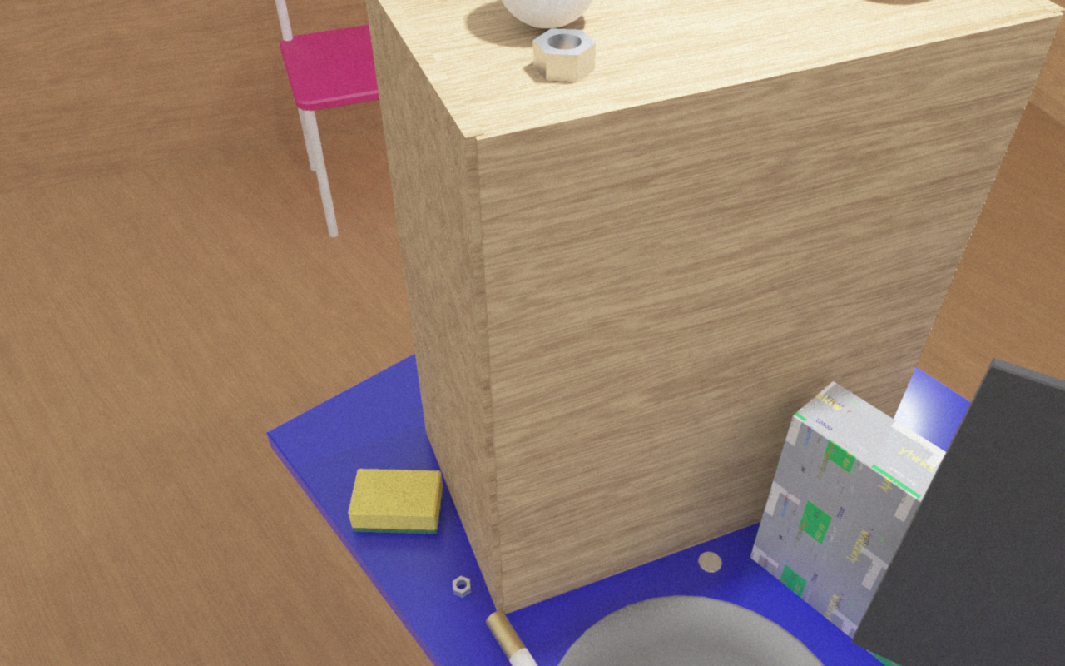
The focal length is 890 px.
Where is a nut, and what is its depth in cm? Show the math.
Location: (564, 55)
Endpoints: (533, 55), (595, 55)
Size in pixels = 595 − 533 = 62 px
Physical size ≈ 3.6 cm
Depth = focal length × physical size / size in pixels = 890 × 3.6 / 62 = 51.7 cm
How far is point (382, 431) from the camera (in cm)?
99.1
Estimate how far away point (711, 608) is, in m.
0.810
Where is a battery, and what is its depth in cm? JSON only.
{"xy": [509, 640], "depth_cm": 79.4}
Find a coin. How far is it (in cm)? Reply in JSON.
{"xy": [710, 562], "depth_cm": 86.7}
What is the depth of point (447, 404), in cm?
78.9
